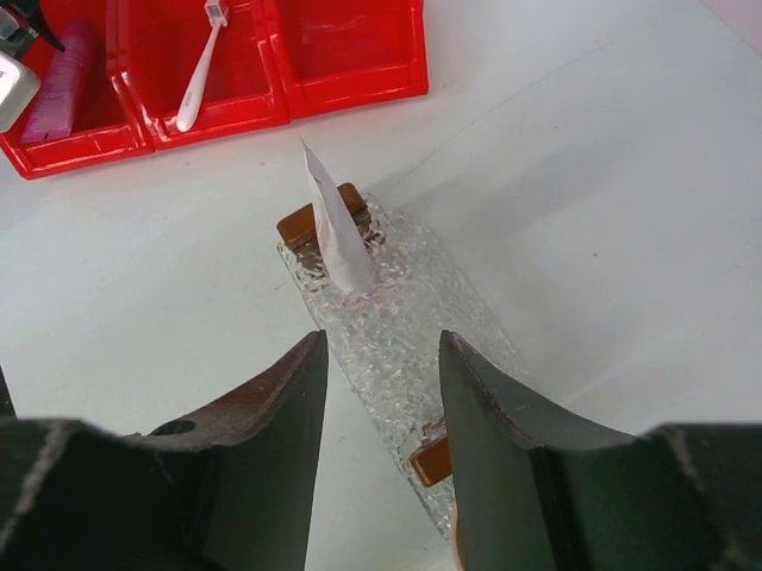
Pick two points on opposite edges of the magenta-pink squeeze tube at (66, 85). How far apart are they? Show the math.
Actual size ≈ 3.2 cm
Endpoints: (45, 78), (81, 91)
Size in pixels = sqrt((81 - 45)^2 + (91 - 78)^2) = 38 px
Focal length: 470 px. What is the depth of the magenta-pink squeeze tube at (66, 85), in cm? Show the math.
Depth = focal length * actual size / size in pixels = 470 * 3.2 / 38 = 39.6 cm
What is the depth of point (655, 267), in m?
0.362
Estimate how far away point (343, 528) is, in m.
0.329
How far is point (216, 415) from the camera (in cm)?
8.2
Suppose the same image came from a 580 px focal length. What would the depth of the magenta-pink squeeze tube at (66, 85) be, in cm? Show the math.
Depth = focal length * actual size / size in pixels = 580 * 3.2 / 38 = 48.8 cm
